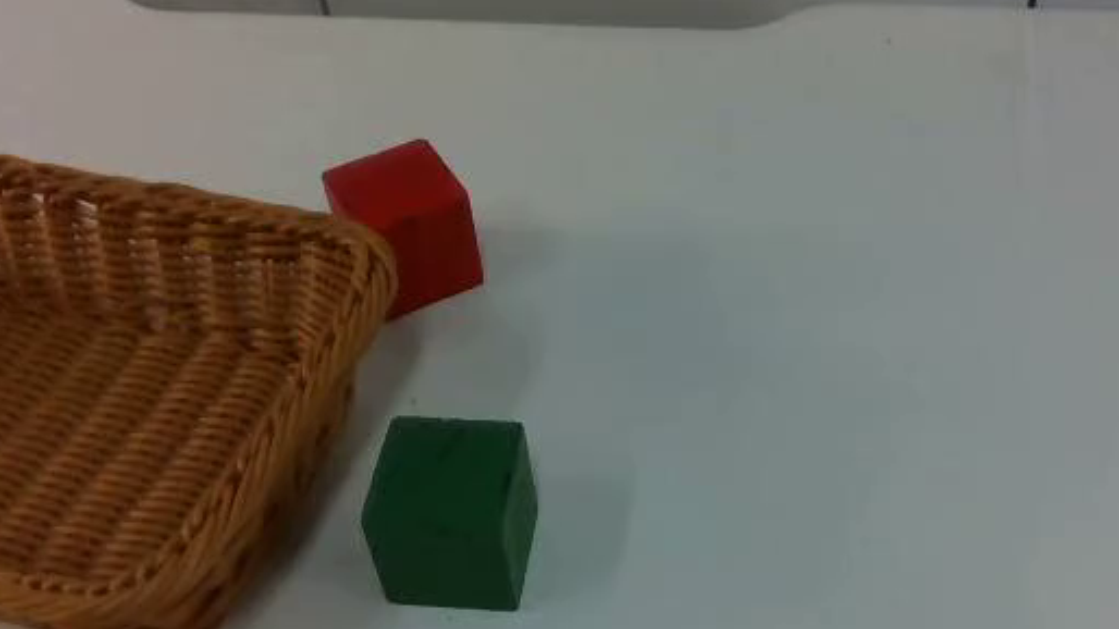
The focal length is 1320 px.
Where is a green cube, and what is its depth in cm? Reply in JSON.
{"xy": [451, 501], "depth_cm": 44.8}
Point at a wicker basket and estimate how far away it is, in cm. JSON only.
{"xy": [160, 342], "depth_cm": 56.1}
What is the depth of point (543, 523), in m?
0.502
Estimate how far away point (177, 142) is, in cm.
67.3
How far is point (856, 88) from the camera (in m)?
0.674
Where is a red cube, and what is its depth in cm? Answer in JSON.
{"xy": [401, 190], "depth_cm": 55.7}
